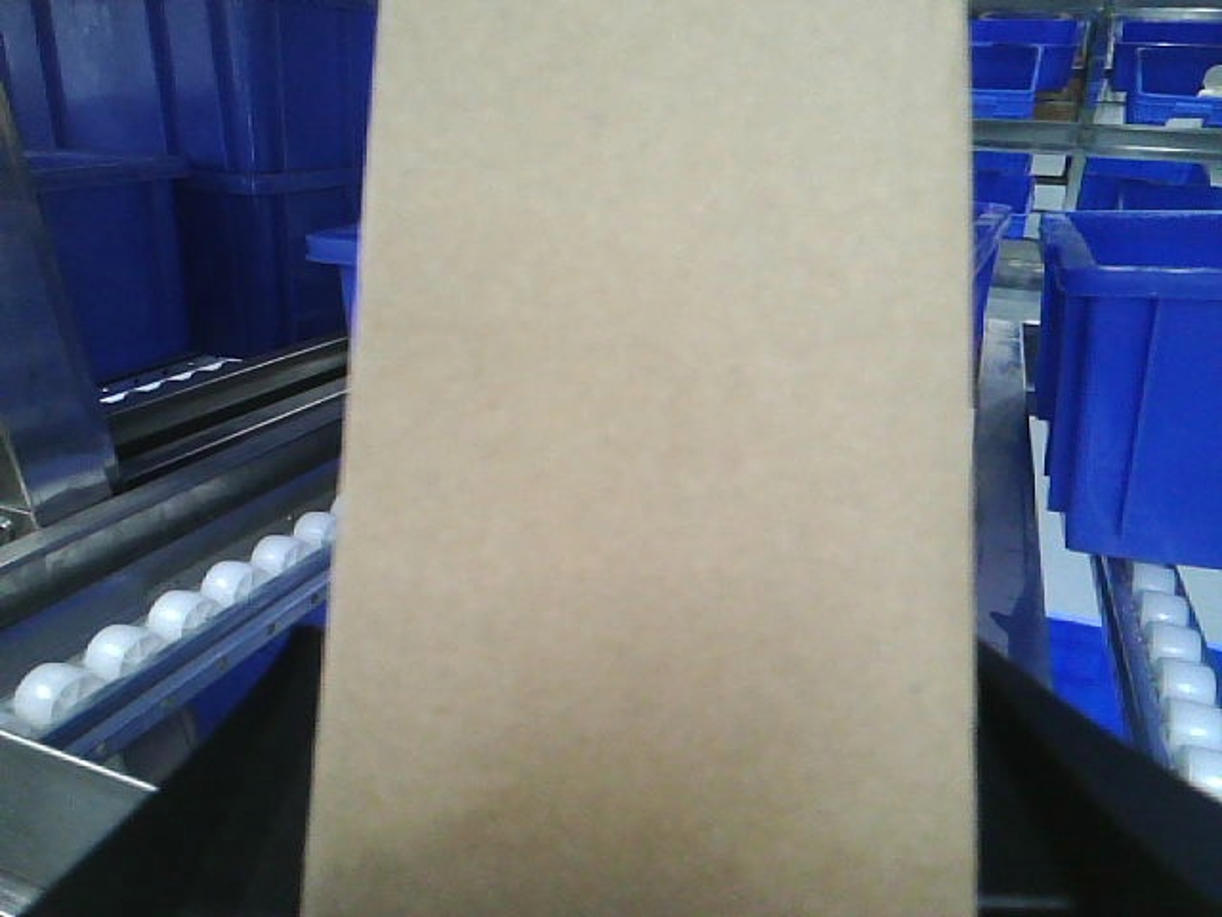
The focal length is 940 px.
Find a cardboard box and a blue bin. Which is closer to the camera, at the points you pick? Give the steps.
Cardboard box: at (659, 461), depth ≈ 8.2 cm
Blue bin: at (1137, 383), depth ≈ 49.3 cm
Comparison: 8.2 < 49.3
Closer: cardboard box
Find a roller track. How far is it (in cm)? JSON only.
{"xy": [174, 640], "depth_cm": 46.4}
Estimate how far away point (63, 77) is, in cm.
79.0
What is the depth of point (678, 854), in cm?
7.9
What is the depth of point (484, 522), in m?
0.082
